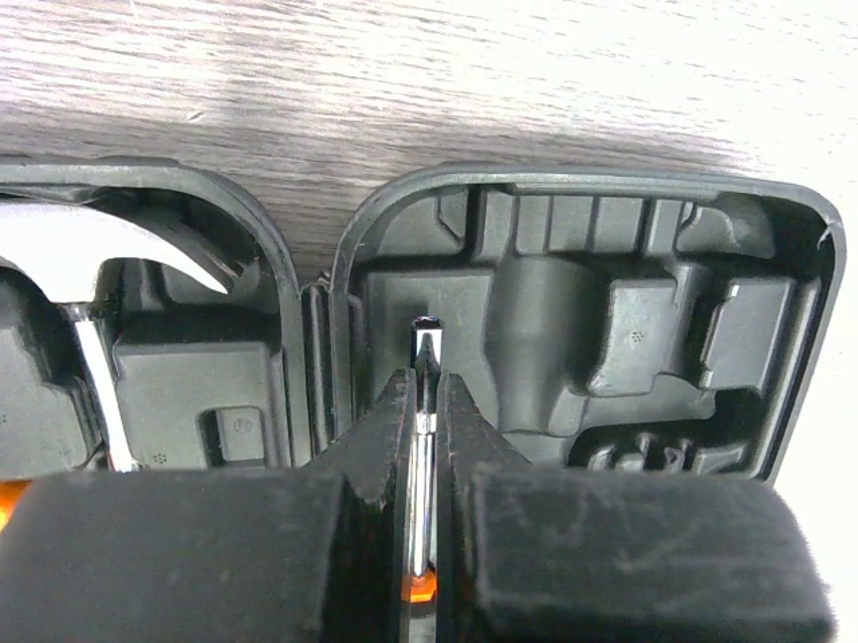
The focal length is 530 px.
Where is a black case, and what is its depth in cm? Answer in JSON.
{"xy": [636, 315], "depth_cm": 14.9}
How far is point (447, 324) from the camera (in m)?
0.143
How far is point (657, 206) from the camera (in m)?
0.144
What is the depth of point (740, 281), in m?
0.147
